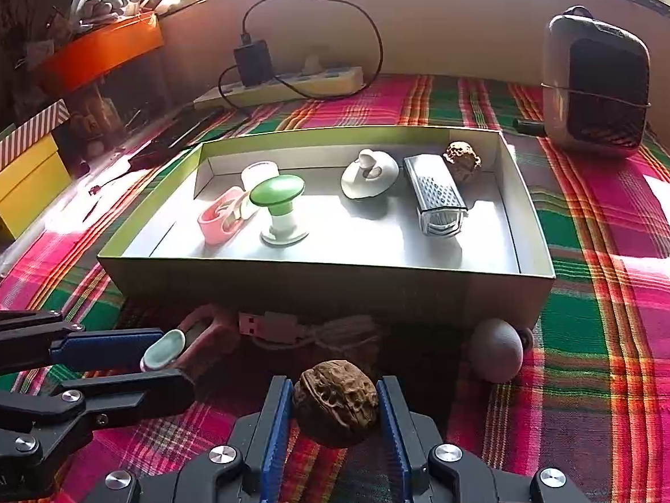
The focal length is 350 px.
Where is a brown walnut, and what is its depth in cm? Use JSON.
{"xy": [336, 411], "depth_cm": 10.5}
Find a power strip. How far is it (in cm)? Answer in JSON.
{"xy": [287, 85], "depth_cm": 41.0}
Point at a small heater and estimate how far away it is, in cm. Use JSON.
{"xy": [596, 88], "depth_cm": 19.3}
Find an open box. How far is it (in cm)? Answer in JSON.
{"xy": [322, 279], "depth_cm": 14.8}
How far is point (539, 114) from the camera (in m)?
0.321
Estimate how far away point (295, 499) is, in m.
0.116
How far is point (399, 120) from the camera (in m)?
0.323
